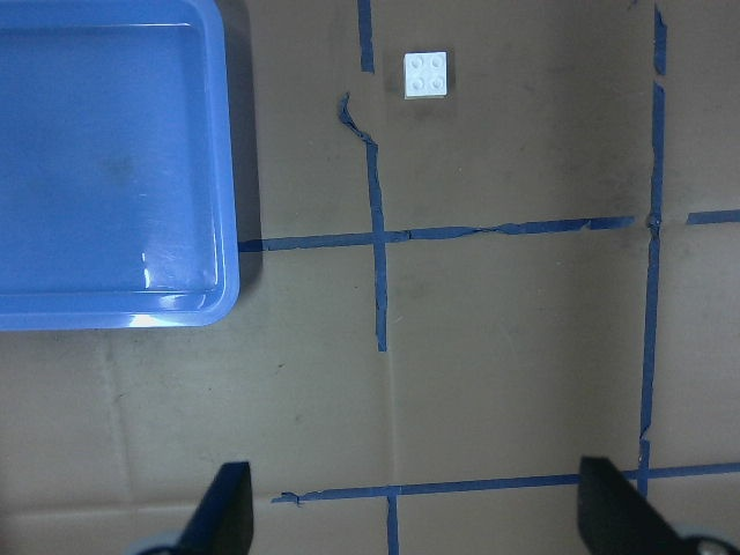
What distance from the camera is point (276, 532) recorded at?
0.51 m

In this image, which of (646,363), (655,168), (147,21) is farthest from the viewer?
(646,363)

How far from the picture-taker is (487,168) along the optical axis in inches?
17.73

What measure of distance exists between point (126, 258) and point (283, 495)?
25.9cm

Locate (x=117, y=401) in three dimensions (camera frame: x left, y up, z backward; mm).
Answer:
(231, -113, -486)

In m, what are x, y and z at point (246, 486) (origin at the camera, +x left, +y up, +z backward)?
(0.033, -0.054, -0.140)

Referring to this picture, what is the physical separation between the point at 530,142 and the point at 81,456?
490 mm

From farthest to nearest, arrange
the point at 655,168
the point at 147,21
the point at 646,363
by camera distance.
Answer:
the point at 646,363 → the point at 655,168 → the point at 147,21

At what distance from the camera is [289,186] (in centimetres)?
45.0

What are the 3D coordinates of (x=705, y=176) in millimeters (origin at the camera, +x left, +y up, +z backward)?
(-283, 86, -454)

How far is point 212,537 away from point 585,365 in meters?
0.44

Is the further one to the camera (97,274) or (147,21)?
(97,274)

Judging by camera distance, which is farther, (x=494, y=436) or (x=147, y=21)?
(x=494, y=436)

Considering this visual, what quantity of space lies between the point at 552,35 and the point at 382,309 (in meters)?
0.26

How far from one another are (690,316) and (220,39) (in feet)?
1.49

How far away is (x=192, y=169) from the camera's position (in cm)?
44.6

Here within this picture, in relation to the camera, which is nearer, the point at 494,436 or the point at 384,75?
the point at 384,75

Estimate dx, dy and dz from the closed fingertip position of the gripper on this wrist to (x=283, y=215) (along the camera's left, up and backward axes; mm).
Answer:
(87, 110, -295)

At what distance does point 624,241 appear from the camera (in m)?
0.46

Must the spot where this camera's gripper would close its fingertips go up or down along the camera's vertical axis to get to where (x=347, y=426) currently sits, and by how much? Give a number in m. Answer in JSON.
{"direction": "down", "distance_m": 0.079}

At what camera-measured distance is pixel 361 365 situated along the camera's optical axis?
1.581 ft

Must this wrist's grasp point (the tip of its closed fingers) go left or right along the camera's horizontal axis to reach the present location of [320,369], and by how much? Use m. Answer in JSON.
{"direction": "left", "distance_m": 0.058}

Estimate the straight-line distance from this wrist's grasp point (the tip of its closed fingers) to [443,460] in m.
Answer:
0.36

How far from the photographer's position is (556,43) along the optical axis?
432mm

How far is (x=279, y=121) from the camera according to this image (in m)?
0.44

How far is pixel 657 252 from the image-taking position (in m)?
0.47

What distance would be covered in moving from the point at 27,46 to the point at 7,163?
3.75 inches
